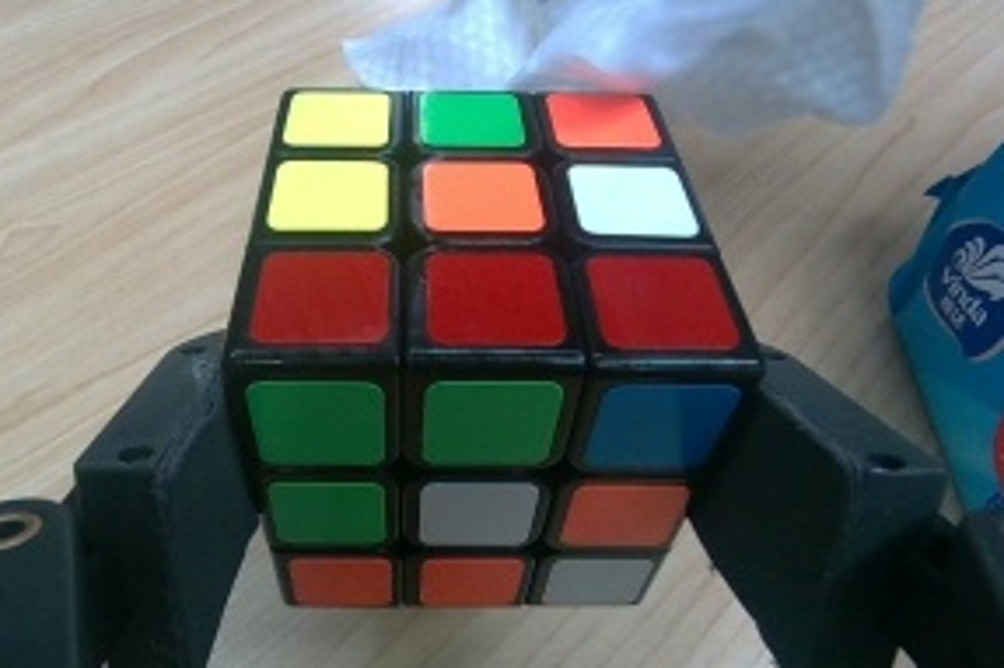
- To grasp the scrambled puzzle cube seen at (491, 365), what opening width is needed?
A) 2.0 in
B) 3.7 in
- A
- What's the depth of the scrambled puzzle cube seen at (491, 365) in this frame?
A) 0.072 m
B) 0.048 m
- A
